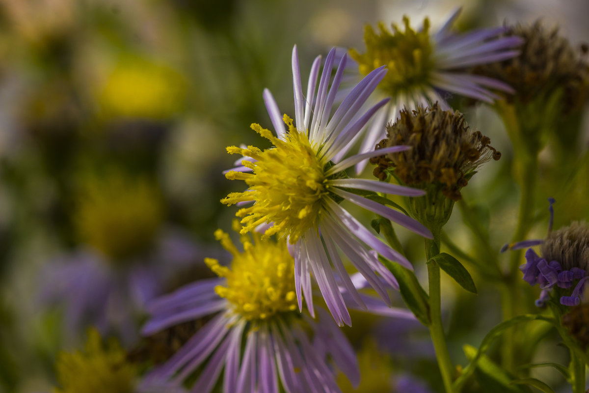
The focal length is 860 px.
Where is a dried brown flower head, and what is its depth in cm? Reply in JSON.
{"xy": [434, 150], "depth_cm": 9.7}
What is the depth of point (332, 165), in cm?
10.6
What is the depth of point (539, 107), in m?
0.127
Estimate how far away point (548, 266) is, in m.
0.099
